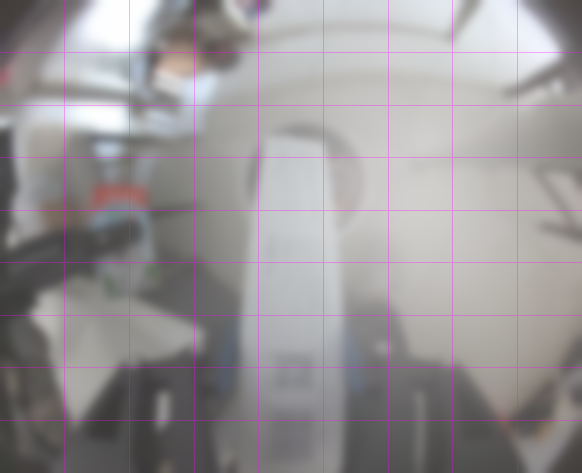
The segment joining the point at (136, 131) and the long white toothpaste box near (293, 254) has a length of 104.4 centimeters.
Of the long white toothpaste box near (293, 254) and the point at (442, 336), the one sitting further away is the point at (442, 336).
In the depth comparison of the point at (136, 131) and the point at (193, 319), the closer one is the point at (193, 319).
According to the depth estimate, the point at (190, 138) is 69.7 centimeters from the camera.
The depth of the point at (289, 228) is 11.3 centimeters.
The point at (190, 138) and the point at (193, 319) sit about 62.2 centimeters from each other.
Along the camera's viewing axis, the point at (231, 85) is 60.8 centimeters out.
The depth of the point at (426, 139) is 49.1 centimeters.
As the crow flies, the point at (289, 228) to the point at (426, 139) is 61.0 centimeters.
